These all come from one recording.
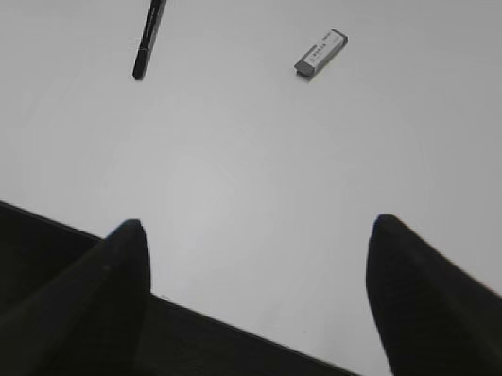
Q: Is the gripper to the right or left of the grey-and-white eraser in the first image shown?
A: left
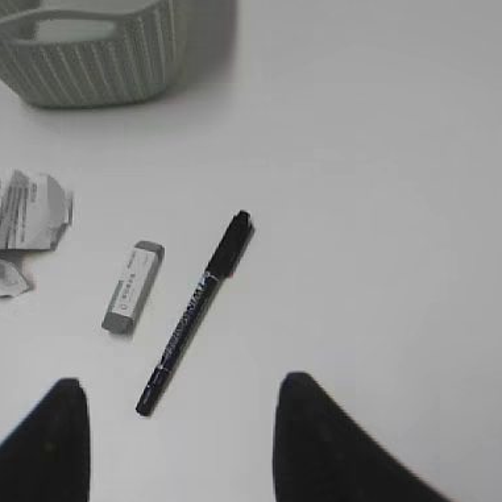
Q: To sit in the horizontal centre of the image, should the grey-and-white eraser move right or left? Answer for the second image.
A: right
